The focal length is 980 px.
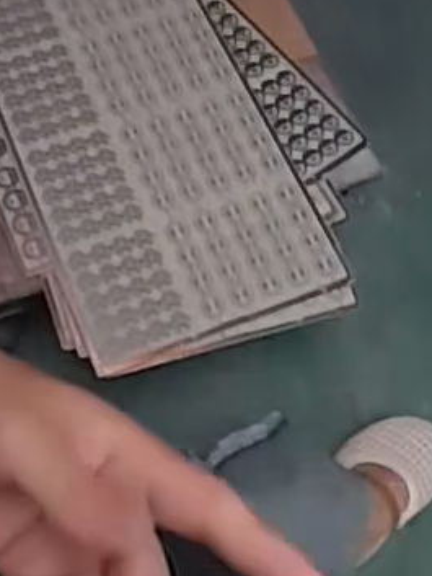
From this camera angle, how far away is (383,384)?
1079mm

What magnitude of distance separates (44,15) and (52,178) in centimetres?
19.6

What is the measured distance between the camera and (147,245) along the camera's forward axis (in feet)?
2.976

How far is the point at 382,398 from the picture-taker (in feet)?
3.512

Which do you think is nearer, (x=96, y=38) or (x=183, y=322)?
(x=183, y=322)

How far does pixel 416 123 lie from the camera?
1.221 metres

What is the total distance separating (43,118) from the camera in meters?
0.952

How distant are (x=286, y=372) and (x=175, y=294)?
20.6cm

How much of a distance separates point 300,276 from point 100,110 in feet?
0.854

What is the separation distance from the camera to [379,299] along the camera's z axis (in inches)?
44.06

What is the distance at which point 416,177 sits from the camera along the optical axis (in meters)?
1.190

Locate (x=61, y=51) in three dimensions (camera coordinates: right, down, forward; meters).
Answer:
(-0.160, -0.244, 0.986)

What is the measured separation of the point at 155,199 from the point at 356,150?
213 millimetres

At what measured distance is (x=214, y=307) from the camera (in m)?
0.894

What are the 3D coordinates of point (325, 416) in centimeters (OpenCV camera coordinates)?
(11.4, 13.3, 104.0)

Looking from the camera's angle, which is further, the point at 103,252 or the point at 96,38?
the point at 96,38

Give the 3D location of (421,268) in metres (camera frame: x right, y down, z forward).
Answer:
(0.241, -0.024, 1.156)

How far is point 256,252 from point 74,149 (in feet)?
0.672

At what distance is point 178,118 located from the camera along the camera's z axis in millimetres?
969

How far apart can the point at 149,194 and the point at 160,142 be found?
0.202 ft
